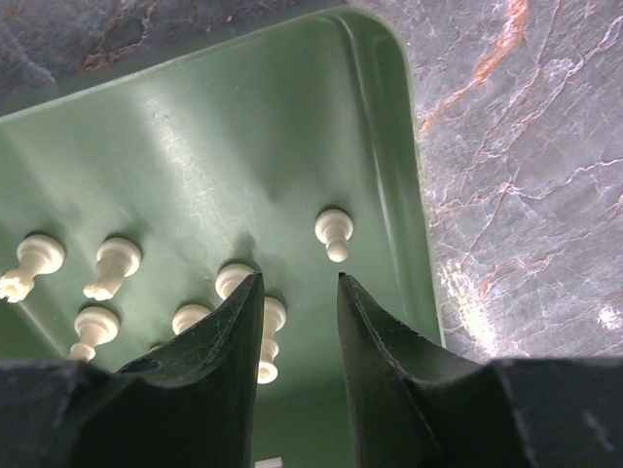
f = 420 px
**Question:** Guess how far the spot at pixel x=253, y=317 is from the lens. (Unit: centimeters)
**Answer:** 11.2

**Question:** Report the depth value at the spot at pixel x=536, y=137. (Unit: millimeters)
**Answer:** 164

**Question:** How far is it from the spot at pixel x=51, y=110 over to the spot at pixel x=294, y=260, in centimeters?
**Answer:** 11.0

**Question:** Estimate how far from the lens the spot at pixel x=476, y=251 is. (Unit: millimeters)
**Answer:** 191

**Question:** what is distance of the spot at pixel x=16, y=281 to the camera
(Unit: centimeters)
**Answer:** 15.4

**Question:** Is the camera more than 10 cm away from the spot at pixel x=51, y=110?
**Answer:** Yes.

